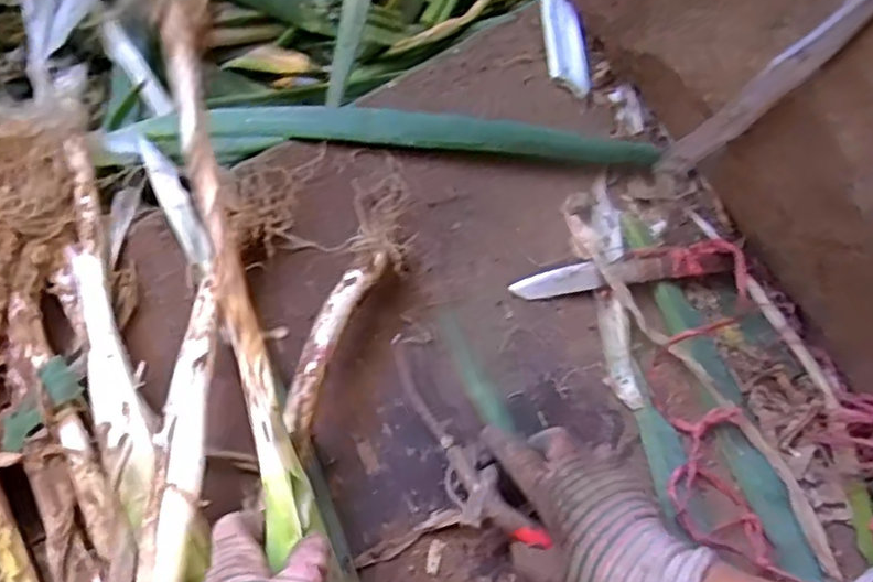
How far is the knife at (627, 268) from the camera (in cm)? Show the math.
Edge pixels: (509, 285), (743, 253)
Physical size across the view ~ 19.6 cm
Apparent size = sqrt((743 - 509)**2 + (285 - 253)**2) = 236 px
Focal length ~ 750 px
Depth = focal length * physical size / apparent size = 750 * 19.6 / 236 = 62.3 cm
